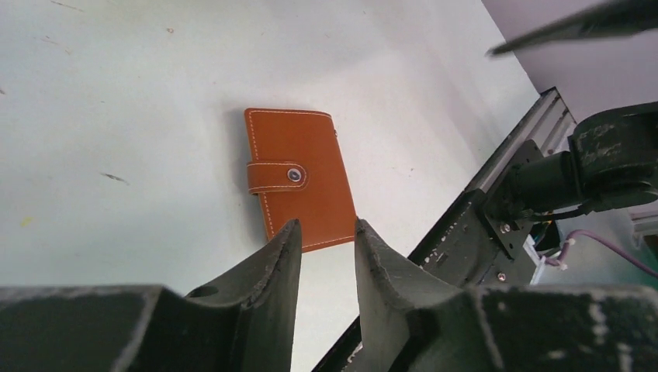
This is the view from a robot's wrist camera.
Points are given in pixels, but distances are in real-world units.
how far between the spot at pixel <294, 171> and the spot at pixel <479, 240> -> 22.7cm
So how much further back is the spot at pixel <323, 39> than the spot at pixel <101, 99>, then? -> 11.9cm
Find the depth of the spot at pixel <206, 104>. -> 23.3cm
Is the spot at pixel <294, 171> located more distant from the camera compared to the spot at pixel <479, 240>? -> no
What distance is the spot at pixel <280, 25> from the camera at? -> 29.3cm
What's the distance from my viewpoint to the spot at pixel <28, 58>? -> 18.4cm
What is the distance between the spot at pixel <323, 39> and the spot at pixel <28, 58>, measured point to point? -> 22.1cm
